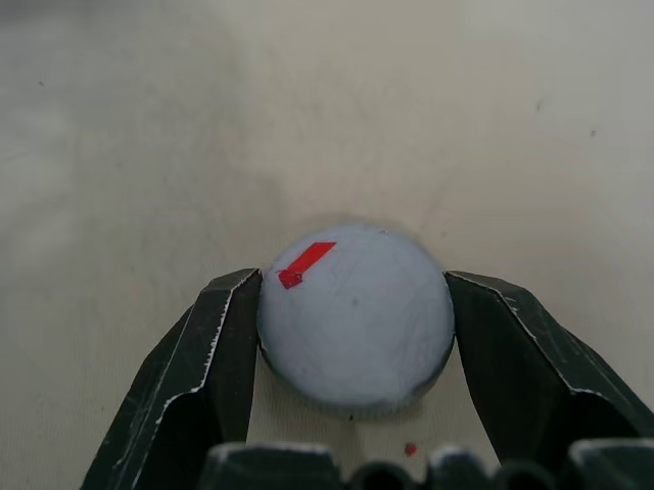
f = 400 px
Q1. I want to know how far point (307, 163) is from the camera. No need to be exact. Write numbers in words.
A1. Thirteen centimetres

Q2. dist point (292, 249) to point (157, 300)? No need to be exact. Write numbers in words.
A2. Four centimetres

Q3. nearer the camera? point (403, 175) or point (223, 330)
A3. Point (223, 330)

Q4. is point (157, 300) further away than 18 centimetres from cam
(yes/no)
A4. No

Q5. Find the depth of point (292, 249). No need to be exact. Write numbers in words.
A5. Ten centimetres

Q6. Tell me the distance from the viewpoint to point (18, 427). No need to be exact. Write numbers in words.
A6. Ten centimetres

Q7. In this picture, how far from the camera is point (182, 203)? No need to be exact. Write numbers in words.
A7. Twelve centimetres

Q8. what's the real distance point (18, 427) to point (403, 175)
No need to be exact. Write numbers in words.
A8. Twelve centimetres

